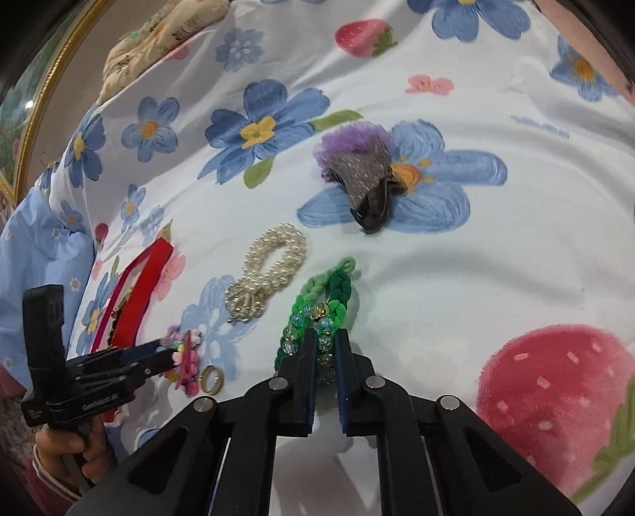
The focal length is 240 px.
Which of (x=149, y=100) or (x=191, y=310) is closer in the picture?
(x=191, y=310)

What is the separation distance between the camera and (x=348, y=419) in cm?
6.7

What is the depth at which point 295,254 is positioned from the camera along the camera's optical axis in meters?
0.183

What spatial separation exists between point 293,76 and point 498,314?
0.509 m

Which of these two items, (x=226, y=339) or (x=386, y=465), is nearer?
(x=386, y=465)

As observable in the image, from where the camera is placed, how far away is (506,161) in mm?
148

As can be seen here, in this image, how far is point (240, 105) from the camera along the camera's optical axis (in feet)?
1.313

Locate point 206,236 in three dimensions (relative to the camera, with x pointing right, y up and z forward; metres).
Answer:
(-0.147, 0.045, 0.283)

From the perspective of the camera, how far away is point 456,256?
0.126 metres

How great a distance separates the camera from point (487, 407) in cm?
7.7

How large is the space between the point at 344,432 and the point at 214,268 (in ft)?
0.701

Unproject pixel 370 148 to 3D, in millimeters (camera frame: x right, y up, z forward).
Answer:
(38, 99, 176)

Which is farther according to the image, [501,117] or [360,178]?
[501,117]

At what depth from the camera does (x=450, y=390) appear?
3.59 inches

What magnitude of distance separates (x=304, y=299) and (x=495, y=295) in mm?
110

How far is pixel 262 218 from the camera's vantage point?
24.3cm

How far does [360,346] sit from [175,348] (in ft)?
0.545

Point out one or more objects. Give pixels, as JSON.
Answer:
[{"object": "patterned pillow", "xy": [158, 35]}, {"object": "green braided bracelet", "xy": [337, 286]}]
